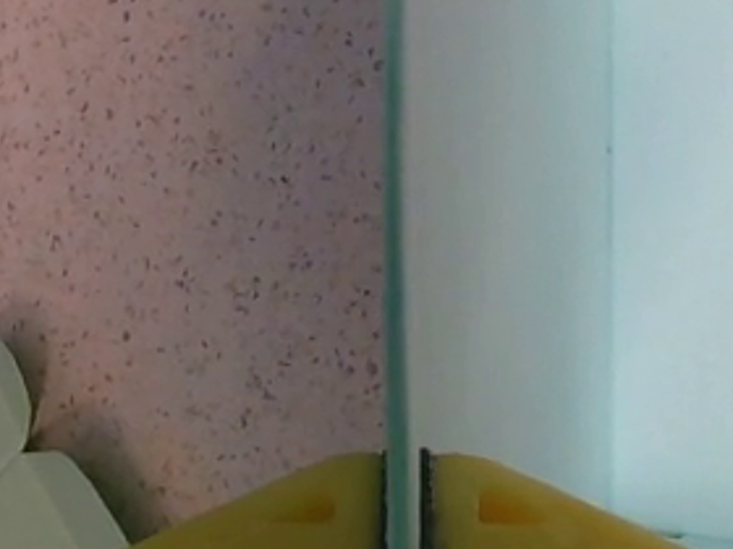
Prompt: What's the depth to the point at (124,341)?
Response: 33.0 cm

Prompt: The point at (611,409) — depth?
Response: 23.5 cm

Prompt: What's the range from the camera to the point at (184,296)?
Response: 31.7 cm

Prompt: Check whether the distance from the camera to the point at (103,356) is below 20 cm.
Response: No

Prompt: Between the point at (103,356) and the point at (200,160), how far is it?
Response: 7.3 cm

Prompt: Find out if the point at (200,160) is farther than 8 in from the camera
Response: Yes

